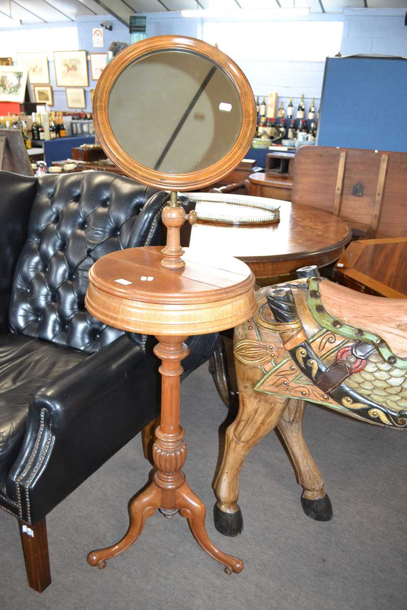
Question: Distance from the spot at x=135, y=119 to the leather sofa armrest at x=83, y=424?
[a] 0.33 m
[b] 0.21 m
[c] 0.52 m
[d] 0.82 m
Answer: [d] 0.82 m

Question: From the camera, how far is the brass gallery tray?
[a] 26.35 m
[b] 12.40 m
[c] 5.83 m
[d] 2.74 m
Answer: [d] 2.74 m

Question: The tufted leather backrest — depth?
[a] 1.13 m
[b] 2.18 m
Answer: [b] 2.18 m

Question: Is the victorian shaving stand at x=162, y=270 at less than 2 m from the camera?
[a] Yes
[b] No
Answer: [a] Yes

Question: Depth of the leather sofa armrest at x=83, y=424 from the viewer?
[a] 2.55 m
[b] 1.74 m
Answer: [b] 1.74 m

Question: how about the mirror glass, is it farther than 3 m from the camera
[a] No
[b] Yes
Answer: [a] No

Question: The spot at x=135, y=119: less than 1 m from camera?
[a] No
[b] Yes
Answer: [a] No

